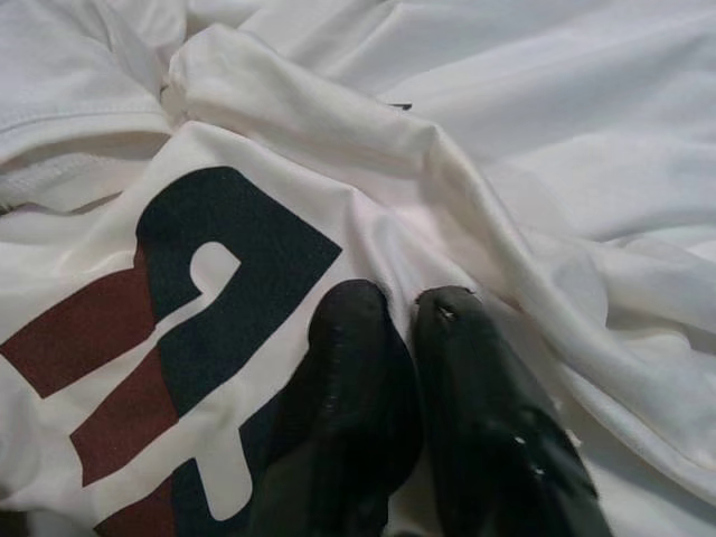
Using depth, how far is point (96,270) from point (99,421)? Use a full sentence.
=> The distance from point (96,270) to point (99,421) is 42 mm.
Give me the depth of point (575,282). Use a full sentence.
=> The distance from the camera to point (575,282) is 95 mm.
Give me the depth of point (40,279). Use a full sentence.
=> Measured from the camera, point (40,279) is 126 mm away.
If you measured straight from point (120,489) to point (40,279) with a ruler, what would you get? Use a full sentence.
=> A string stretched from point (120,489) to point (40,279) would measure 61 mm.
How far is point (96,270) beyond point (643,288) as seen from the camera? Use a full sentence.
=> From the viewpoint, point (96,270) is farther than point (643,288) by approximately 25 mm.
